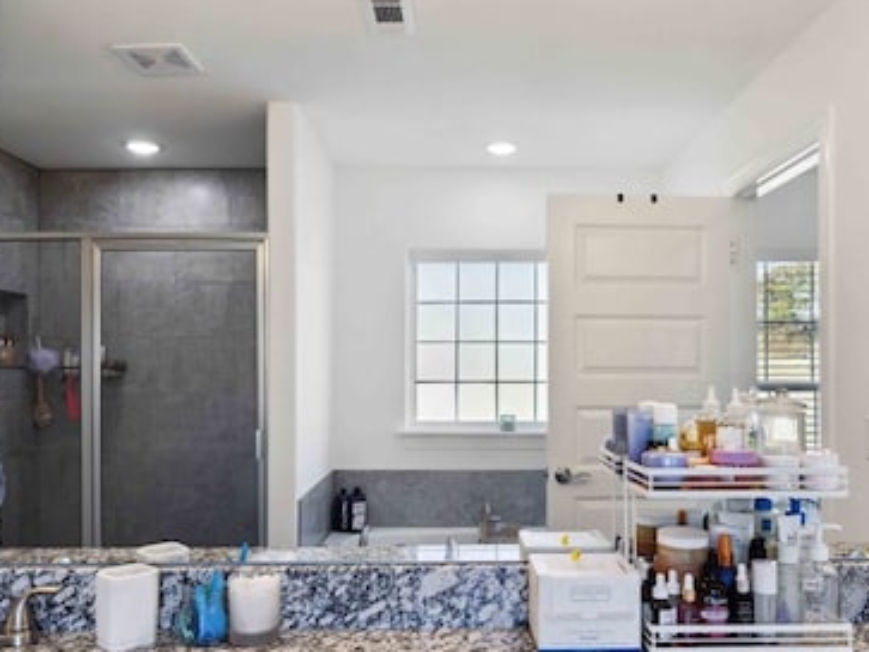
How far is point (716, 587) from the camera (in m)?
1.24
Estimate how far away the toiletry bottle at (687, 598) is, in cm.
122.9
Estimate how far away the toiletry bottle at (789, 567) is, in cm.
127.1
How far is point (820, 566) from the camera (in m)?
1.27
